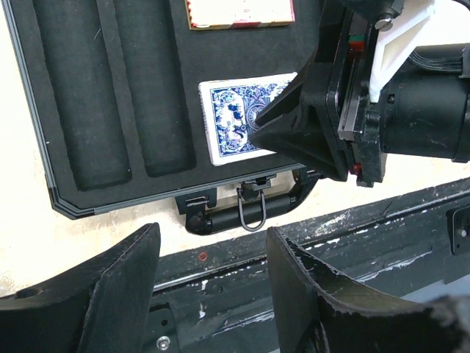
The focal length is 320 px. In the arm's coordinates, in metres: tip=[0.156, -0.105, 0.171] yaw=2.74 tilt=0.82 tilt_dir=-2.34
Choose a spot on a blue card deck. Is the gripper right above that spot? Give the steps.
Blue card deck: pixel (234, 98)
Where the gripper would land: (167, 195)
Gap right in the picture ≈ 0.054 m
Gap up in the picture ≈ 0.078 m
Picture right, in the arm's axes = (cos(yaw), sin(yaw)) = (cos(2.74), sin(2.74)) = (-0.920, 0.391)
Picture up, in the arm's axes = (-sin(yaw), cos(yaw)) = (-0.391, -0.920)
Move = gap right × picture right + gap up × picture up = 0.054 × (-0.920, 0.391) + 0.078 × (-0.391, -0.920) = (-0.080, -0.051) m
Target = tip + move = (0.156, -0.105) + (-0.080, -0.051) = (0.076, -0.156) m
Distance to move = √((-0.080)² + (-0.051)²) = 0.095 m
Lined up (within 0.02 m)? 0.095 ≥ 0.02, so no
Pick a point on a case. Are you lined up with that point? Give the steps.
Case: pixel (115, 62)
Where the gripper would land: (167, 195)
Gap right in the picture ≈ -0.038 m
Gap up in the picture ≈ 0.099 m
Picture right, in the arm's axes = (cos(yaw), sin(yaw)) = (cos(2.74), sin(2.74)) = (-0.920, 0.391)
Picture up, in the arm's axes = (-sin(yaw), cos(yaw)) = (-0.391, -0.920)
Move = gap right × picture right + gap up × picture up = -0.038 × (-0.920, 0.391) + 0.099 × (-0.391, -0.920) = (-0.004, -0.106) m
Target = tip + move = (0.156, -0.105) + (-0.004, -0.106) = (0.152, -0.211) m
Distance to move = √((-0.004)² + (-0.106)²) = 0.106 m
Lined up (within 0.02 m)? 0.106 ≥ 0.02, so no
